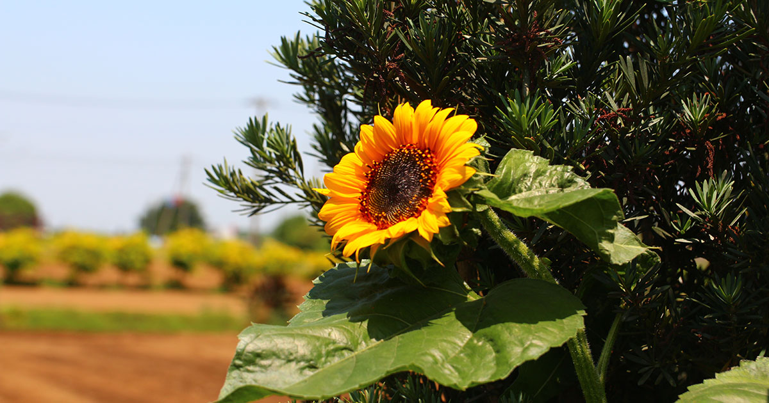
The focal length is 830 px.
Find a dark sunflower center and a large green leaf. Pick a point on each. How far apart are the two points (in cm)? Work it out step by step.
Dark sunflower center: at (398, 185), depth: about 64.0 cm
Large green leaf: at (562, 203), depth: about 57.3 cm
Offset in the image plane: about 11.3 cm
Depth offset = 64.0 - 57.3 = 6.7 cm
Straight-line distance = sqrt(offset in the image plane^2 + depth offset^2) = sqrt(11.3^2 + 6.7^2) = 13.1 cm
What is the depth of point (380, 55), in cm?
72.5
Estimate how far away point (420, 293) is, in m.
0.672
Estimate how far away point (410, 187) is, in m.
0.635
